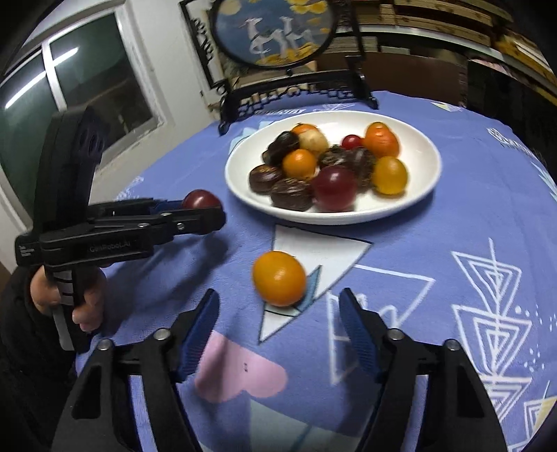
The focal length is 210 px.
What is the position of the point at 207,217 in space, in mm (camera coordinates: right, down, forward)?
(-54, -14, 153)

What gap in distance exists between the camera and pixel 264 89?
17.66 inches

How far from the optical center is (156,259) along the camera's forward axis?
21.3cm

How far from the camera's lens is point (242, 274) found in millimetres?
175

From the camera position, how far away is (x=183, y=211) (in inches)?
5.57

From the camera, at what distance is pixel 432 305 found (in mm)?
117

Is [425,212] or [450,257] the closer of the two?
[450,257]

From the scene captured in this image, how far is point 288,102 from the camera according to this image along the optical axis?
1.583 ft

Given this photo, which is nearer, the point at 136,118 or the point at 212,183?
the point at 212,183

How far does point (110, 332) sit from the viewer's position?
15.3 centimetres

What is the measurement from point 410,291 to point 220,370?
0.14 metres

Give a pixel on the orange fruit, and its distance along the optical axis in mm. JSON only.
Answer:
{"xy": [279, 278], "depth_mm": 131}

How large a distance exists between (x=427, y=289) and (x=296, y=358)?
0.10 metres

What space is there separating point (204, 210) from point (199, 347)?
0.327 feet

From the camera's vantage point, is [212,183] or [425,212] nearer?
[425,212]

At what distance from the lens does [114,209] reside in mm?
145

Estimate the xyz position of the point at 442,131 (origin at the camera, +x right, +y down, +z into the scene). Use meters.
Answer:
(0.305, -0.199, 0.278)

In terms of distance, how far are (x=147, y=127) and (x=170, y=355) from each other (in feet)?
4.94
